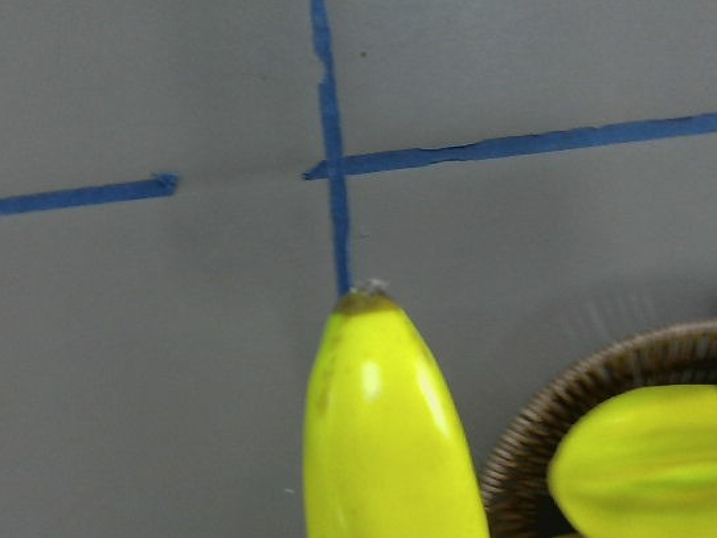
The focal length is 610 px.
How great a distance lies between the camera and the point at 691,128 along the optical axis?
0.31m

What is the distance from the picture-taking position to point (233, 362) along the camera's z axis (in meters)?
0.33

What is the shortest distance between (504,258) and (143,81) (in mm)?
218

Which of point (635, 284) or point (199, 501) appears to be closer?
point (635, 284)

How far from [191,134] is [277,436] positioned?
0.559ft

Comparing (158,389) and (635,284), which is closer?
(635,284)

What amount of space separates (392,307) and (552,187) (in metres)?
0.20

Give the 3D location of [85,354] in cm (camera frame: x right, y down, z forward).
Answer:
(-15.2, 4.8, 33.7)

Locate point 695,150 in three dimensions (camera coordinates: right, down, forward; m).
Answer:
(0.166, -0.059, 0.306)

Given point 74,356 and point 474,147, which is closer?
point 474,147

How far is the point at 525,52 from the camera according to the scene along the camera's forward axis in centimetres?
31.6

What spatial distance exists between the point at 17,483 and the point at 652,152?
0.39 m

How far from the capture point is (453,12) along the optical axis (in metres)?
0.32

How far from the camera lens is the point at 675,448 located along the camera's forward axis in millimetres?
237

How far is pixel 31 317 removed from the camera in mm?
341

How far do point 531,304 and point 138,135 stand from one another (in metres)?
0.23

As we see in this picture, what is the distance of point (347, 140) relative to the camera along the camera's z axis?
324mm

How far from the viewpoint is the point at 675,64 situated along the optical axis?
0.31 metres

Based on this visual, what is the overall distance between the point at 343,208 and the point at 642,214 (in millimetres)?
150

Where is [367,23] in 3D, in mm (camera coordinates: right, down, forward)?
(4, -129, 325)

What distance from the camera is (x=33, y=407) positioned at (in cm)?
34.0
